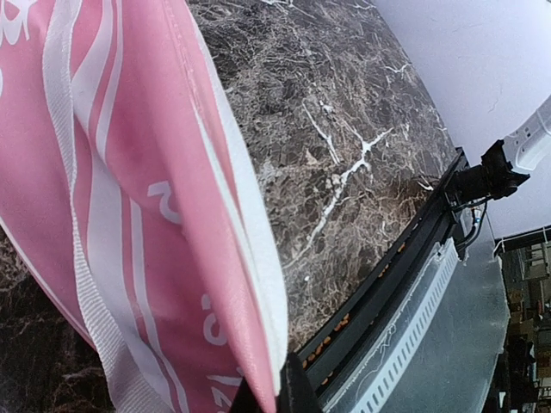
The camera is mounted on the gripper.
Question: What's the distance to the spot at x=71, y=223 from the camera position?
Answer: 13.1 cm.

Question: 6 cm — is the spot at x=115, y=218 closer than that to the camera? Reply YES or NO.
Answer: NO.

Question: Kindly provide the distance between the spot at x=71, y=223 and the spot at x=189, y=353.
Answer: 9.2 cm.

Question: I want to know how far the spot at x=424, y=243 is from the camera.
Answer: 36.2 cm.

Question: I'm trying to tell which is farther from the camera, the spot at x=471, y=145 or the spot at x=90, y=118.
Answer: The spot at x=471, y=145.

